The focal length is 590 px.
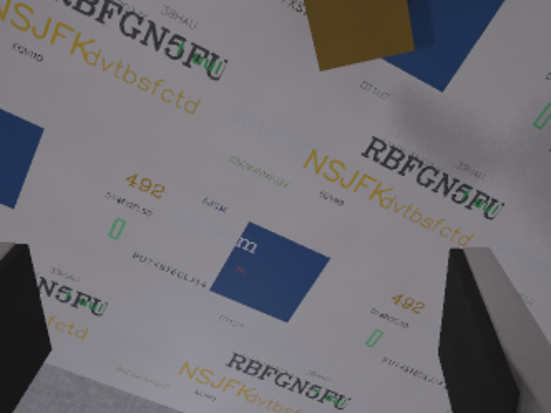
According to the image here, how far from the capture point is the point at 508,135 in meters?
0.37

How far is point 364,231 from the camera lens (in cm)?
40.8

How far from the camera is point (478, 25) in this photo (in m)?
0.33

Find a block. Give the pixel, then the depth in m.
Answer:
(355, 5), 0.286 m

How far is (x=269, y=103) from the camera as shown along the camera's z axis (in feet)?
1.20

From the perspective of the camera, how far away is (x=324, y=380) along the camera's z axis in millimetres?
479

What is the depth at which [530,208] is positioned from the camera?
39.3 cm

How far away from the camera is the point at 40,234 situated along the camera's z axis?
42.2 centimetres
